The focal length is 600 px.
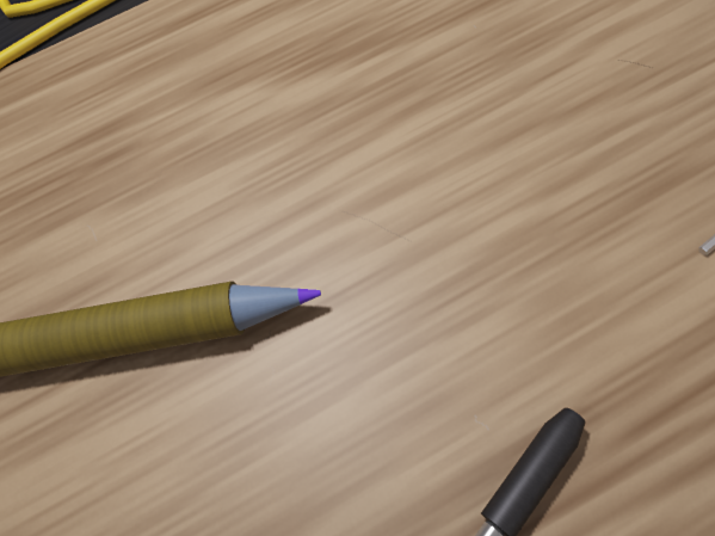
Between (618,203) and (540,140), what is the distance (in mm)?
36

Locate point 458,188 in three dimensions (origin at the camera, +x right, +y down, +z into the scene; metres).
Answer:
(0.036, -0.028, 0.210)

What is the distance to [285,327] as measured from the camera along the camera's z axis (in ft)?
0.643

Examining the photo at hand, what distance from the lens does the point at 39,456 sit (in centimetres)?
18.9

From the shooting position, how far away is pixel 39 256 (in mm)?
221

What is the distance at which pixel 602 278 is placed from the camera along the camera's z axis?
0.619 feet

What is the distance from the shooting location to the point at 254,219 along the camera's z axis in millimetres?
216

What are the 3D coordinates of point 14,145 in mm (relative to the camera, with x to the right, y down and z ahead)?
(-140, -50, 246)

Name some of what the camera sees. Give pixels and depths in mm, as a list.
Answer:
- marker [105, 331]: 186 mm
- plug [528, 482]: 156 mm

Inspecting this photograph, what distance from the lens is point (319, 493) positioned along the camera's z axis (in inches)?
6.79

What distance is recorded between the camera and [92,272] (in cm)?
21.5

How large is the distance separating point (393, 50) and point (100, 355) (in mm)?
158

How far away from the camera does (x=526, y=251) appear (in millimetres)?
196

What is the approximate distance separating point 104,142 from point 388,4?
0.428ft

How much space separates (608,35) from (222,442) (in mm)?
205
